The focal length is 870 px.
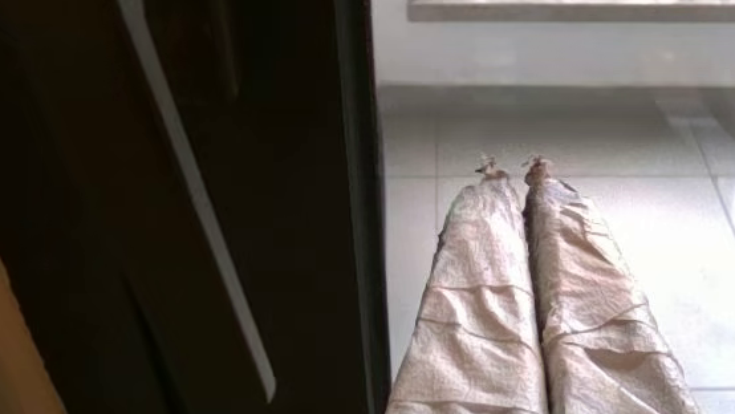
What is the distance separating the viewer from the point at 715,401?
1.376 meters

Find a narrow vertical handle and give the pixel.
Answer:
[177,106]

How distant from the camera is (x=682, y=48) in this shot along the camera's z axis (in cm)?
195.4

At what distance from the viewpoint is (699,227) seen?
1.697 meters

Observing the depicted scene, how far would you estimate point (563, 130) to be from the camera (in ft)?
6.450
